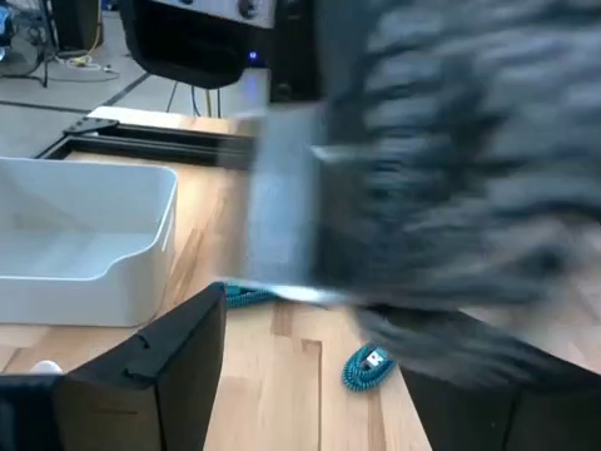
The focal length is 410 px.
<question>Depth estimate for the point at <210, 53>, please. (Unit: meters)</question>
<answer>0.135 meters</answer>
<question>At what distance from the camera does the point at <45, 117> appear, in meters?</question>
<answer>2.560 meters</answer>
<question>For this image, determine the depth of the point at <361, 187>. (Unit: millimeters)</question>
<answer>69 millimeters</answer>
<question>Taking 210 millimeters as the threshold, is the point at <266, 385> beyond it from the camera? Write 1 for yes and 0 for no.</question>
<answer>1</answer>
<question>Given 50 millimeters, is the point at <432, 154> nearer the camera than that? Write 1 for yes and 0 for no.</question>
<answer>0</answer>
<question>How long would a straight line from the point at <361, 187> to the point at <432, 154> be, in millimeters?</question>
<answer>12 millimeters</answer>
